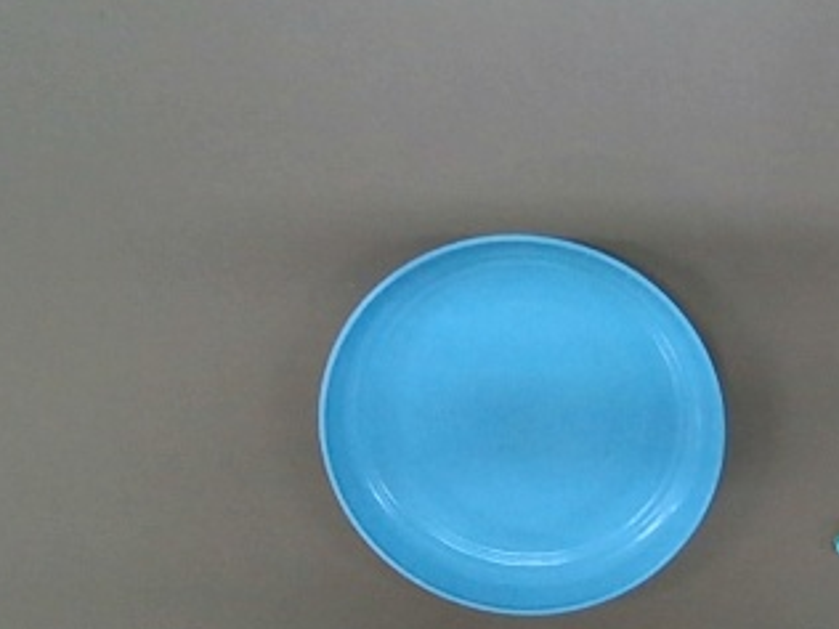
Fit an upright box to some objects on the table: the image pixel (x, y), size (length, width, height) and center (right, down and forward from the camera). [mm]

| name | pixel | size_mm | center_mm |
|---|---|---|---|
| blue plate | [527, 425] | [193, 189, 21] | [51, 55, 514] |

